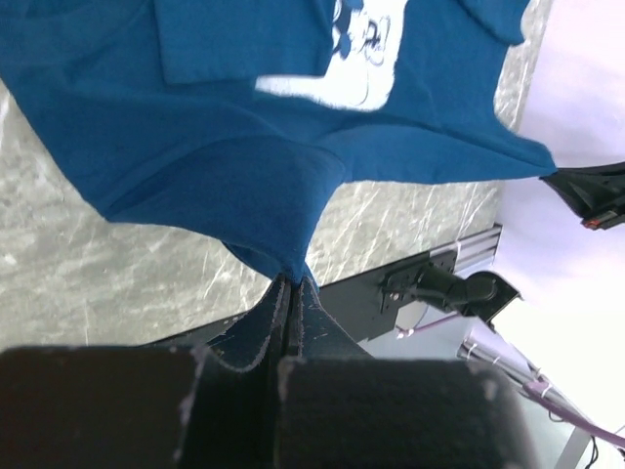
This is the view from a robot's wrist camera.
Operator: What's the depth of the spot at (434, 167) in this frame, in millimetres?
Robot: The camera is 485 millimetres from the spot at (434, 167).
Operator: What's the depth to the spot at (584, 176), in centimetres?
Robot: The spot at (584, 176) sits about 47.9 centimetres away.
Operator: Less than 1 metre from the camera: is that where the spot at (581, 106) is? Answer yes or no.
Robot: yes
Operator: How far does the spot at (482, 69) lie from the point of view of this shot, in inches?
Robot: The spot at (482, 69) sits about 22.0 inches away.
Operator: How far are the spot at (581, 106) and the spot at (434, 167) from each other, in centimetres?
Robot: About 37.3 centimetres.
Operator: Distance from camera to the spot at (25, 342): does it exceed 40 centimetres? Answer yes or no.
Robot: no
